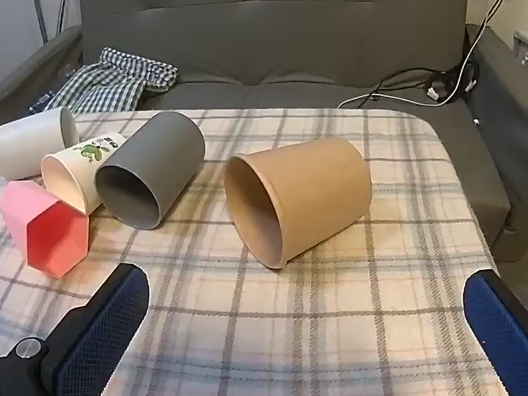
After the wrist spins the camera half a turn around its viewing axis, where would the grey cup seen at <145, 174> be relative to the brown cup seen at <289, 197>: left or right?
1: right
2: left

1

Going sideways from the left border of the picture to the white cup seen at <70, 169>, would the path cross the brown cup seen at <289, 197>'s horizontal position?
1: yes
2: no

2

